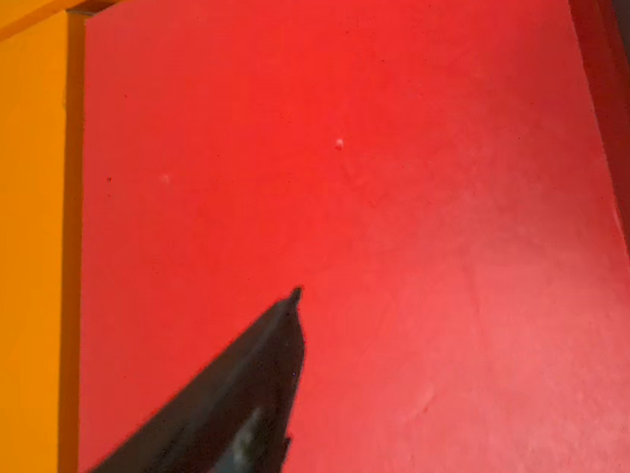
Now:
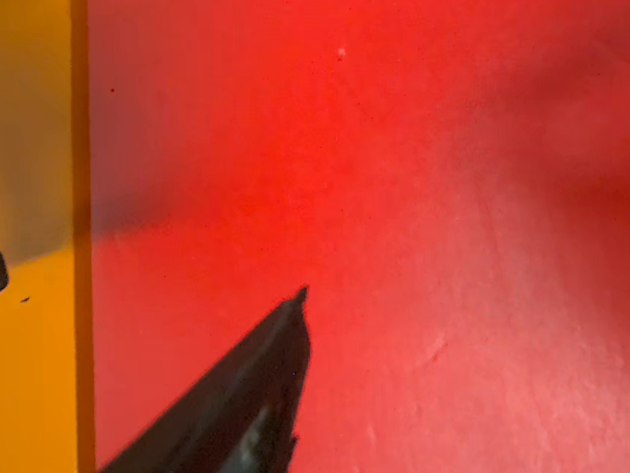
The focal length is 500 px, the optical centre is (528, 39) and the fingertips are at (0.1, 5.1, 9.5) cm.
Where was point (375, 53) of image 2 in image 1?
[371, 143]
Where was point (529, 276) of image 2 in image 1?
[506, 330]
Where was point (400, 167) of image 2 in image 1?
[394, 242]
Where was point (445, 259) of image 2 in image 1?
[434, 321]
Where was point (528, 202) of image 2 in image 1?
[505, 267]
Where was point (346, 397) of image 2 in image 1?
[344, 454]
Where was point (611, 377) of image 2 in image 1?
[575, 410]
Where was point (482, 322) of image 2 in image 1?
[467, 374]
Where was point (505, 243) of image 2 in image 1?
[485, 304]
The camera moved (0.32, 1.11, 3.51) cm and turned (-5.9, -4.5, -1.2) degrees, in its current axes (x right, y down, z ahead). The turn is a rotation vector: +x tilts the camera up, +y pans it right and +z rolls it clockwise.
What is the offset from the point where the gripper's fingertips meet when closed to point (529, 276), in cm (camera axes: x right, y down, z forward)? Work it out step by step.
Same point in image 1: (506, 330)
Lens distortion: small, but non-square pixels can throw off triangulation
Depth by eye ≈ 12.7 cm
Right of the camera ≈ 0.0 cm
Down from the camera ≈ 5.6 cm
Offset = (right, down, depth) - fingertips = (0.0, 5.6, 12.7) - (0.1, 5.1, 9.5) = (-0.1, 0.5, 3.2) cm
Would closing now pinch that exact spot? no
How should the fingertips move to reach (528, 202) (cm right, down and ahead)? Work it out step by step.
Same point in image 1: (505, 267)
Lens distortion: small, but non-square pixels can throw off triangulation
Depth by eye ≈ 12.9 cm
Right of the camera ≈ 0.0 cm
Down from the camera ≈ 3.9 cm
Offset = (right, down, depth) - fingertips = (0.0, 3.9, 12.9) - (0.1, 5.1, 9.5) = (-0.1, -1.2, 3.4) cm
Would closing now pinch that exact spot? no
